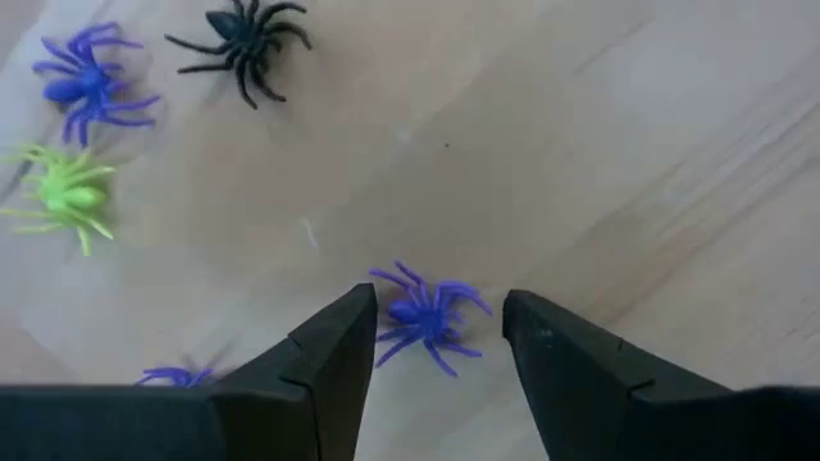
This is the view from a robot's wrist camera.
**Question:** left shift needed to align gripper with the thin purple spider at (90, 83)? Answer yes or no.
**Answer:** Yes.

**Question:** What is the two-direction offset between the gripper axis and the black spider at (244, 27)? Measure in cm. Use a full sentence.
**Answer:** To line the gripper up with the black spider at (244, 27) in its own frame, it should move 4.9 centimeters left and 6.7 centimeters up.

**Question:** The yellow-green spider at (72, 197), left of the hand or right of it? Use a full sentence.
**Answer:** To grasp the yellow-green spider at (72, 197), the jaws have to slide left.

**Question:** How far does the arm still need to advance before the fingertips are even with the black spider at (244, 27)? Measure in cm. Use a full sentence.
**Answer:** In the gripper's forward direction, the gap from the tips to the black spider at (244, 27) measures 0.7 centimeters.

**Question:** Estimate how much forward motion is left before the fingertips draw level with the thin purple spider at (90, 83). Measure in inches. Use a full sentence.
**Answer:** The fingertips would draw even with the thin purple spider at (90, 83) after a forward move of 0.4 inches.

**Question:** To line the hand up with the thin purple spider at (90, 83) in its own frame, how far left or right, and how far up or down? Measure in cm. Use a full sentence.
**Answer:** Aligning the claw with the thin purple spider at (90, 83) in the gripper frame takes 8.9 centimeters left and 5.6 centimeters up.

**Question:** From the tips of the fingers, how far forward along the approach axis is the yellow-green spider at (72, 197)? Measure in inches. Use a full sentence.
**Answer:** For the fingertips to be even with the yellow-green spider at (72, 197), the arm must advance 0.4 inches.

